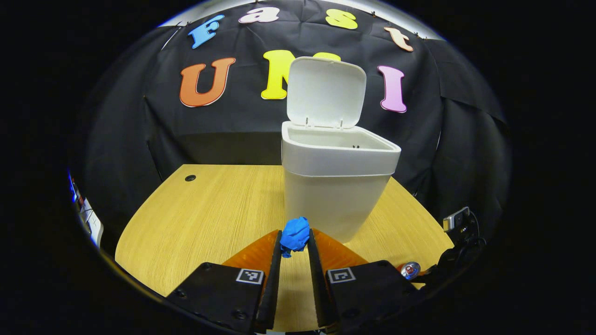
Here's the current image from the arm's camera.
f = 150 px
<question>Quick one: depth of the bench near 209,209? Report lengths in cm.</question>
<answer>around 39.0 centimetres</answer>
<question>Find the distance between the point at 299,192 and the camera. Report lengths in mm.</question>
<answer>around 210 millimetres</answer>
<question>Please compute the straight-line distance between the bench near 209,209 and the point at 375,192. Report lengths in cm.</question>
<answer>around 44.3 centimetres</answer>
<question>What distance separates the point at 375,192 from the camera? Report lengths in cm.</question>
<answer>around 22.3 centimetres</answer>
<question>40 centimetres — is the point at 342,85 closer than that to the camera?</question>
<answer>yes</answer>
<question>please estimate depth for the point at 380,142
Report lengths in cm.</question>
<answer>around 24.6 centimetres</answer>
